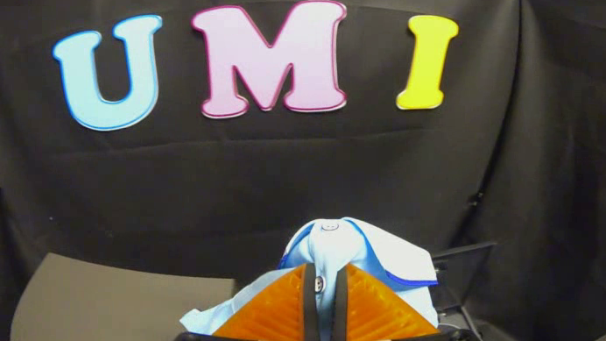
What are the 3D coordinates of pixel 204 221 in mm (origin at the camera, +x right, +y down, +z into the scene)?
(-299, 178, 823)

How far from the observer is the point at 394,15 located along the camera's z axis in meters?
0.599

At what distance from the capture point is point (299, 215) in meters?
0.852

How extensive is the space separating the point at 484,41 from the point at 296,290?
0.901 m

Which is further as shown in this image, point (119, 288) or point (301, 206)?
point (301, 206)

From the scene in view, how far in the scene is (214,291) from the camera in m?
0.337

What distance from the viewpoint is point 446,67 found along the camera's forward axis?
26.81 inches

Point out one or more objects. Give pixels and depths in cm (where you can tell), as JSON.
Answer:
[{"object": "shirt", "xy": [340, 250]}, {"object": "black cloth wall", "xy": [286, 175], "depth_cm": 78.3}, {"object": "grey worktop", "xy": [103, 328]}]

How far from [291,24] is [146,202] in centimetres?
69.0

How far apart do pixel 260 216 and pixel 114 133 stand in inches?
19.79

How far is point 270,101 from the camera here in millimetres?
682

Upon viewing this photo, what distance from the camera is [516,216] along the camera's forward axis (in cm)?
77.7

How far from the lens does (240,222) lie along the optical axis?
838 mm

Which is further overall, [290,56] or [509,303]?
[509,303]

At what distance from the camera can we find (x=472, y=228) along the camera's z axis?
98.5 cm

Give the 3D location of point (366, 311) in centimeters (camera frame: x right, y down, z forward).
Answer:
(2.3, 6.3, 9.7)

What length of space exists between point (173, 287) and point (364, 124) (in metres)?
0.622

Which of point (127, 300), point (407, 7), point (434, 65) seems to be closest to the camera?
point (127, 300)
